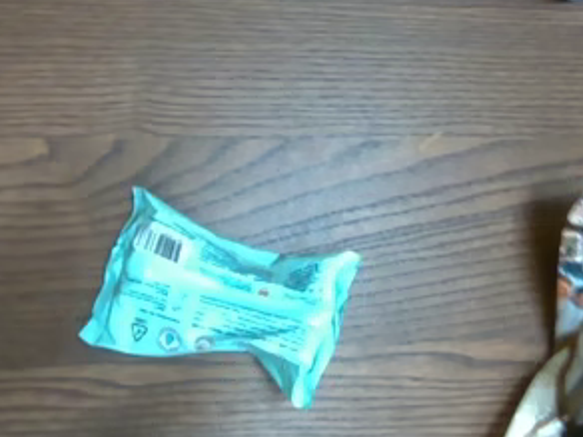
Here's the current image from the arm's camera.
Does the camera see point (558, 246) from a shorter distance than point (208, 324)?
No
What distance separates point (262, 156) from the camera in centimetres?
Approximately 37.0 cm
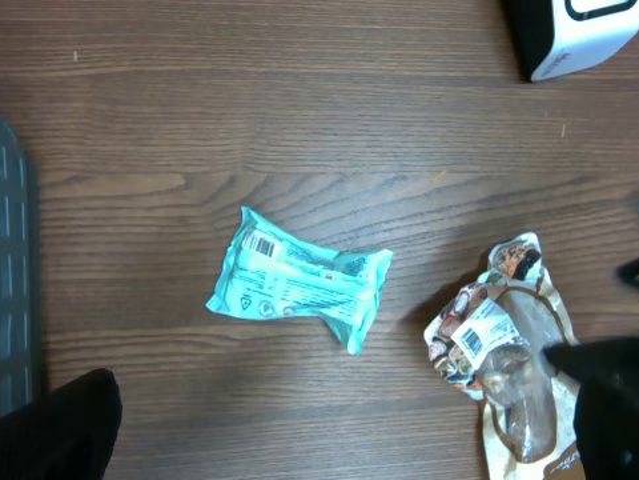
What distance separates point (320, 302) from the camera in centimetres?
Approximately 32.8 cm
